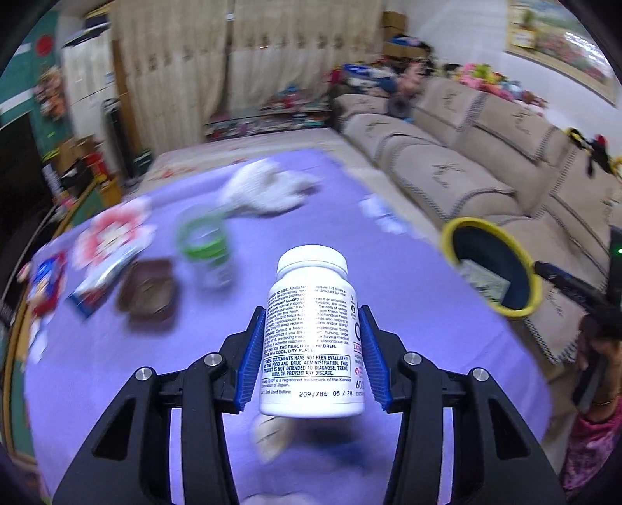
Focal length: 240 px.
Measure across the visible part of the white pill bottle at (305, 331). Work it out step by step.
Physical size ≈ 4.0 cm
Endpoints: (264, 331), (360, 331)
Size in pixels = 360 − 264 = 96 px
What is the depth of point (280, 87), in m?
2.18
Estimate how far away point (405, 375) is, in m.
0.07
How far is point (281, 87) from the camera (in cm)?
217.3
